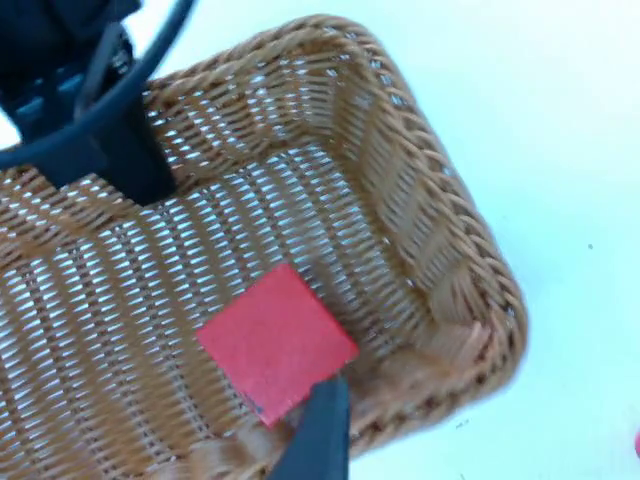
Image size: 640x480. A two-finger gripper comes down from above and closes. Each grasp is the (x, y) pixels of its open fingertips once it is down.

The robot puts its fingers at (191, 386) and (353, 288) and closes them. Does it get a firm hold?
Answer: Yes

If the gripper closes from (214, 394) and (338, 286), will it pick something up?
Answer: Yes

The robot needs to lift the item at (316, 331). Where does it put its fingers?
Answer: [[224, 401], [346, 301]]

